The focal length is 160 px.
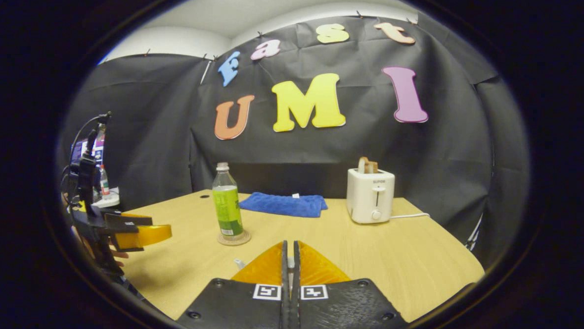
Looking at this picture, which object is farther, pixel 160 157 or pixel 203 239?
pixel 160 157

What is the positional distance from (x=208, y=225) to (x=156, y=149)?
1.08m

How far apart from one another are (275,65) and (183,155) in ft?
3.54

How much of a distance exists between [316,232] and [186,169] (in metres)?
1.28

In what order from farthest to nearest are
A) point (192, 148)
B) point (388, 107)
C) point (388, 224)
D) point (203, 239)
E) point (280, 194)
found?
point (192, 148)
point (280, 194)
point (388, 107)
point (388, 224)
point (203, 239)

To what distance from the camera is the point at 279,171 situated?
2.816 ft

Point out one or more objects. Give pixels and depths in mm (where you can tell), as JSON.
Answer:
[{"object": "bottle", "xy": [227, 203], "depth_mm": 335}, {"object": "lid", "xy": [291, 262]}]

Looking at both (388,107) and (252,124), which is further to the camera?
(252,124)

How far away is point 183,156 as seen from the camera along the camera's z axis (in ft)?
3.87

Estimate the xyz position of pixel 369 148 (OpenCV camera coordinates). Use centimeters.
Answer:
(33.5, -8.9, 65.6)

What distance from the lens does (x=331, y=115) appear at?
719 millimetres

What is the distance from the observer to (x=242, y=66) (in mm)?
1022

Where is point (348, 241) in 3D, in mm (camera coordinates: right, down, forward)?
(138, 205, 333)

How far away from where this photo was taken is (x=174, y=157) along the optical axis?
111.7 cm

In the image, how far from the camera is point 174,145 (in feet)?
3.66

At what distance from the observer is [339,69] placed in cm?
68.2

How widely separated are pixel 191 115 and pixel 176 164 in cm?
52.3

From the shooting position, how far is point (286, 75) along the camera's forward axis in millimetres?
833
